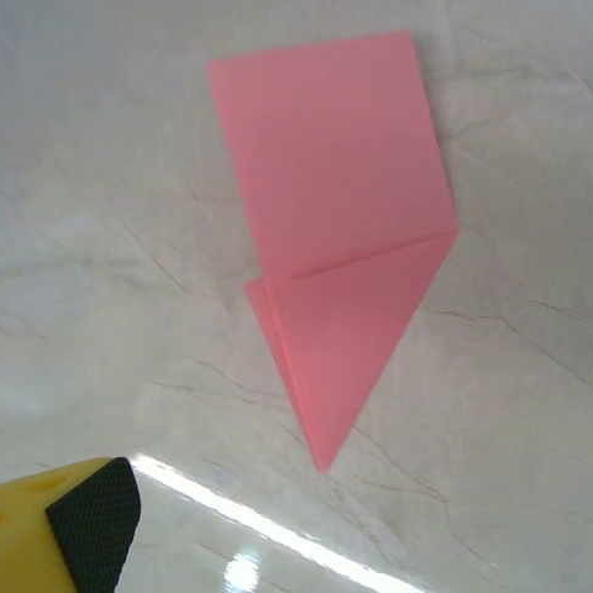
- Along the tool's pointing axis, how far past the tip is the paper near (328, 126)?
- 6.7 inches
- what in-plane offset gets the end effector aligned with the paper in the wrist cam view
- left by 0.8 inches, then up by 1.8 inches
